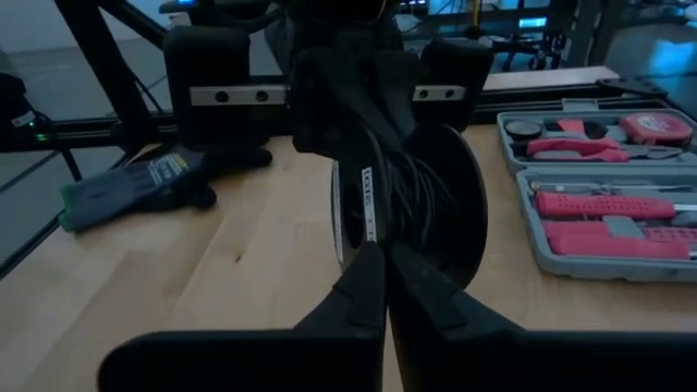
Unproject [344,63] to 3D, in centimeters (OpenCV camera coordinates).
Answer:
(-0.3, -6.7, 17.7)

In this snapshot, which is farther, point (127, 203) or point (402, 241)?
point (127, 203)

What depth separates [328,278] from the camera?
307 millimetres

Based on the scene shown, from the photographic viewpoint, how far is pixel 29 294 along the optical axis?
33.3cm

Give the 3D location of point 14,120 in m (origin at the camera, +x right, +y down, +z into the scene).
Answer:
(-0.536, -0.122, 0.560)

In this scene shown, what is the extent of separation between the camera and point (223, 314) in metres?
0.290

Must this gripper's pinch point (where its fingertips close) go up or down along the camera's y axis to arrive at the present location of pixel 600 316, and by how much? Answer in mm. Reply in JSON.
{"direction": "down", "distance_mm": 67}

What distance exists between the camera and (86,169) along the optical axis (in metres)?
0.547

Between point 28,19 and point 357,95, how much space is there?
15.927 feet

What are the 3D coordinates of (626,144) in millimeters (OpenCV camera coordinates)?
(302, -58, 386)

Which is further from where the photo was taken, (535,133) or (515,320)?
(535,133)

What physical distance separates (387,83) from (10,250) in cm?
45.9

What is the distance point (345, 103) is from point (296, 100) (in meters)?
0.029

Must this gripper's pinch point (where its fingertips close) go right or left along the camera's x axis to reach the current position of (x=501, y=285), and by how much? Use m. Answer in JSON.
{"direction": "right", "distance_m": 0.109}

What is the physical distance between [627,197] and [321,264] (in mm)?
277

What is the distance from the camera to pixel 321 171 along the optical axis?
44.2cm

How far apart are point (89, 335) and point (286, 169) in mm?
260

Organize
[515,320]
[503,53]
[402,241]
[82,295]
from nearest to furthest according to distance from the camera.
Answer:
[402,241] → [515,320] → [82,295] → [503,53]

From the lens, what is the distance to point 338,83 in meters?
0.174

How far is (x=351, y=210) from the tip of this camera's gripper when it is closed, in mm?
33

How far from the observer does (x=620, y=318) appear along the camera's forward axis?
0.248m

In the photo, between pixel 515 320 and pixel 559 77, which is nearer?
pixel 515 320

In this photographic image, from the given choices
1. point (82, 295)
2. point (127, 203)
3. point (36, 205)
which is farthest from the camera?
point (36, 205)

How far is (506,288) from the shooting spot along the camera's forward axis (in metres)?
0.278

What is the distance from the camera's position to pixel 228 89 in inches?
7.14

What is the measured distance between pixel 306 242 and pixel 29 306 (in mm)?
257

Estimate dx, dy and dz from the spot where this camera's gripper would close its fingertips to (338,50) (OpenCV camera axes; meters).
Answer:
(-0.017, -0.093, 0.071)
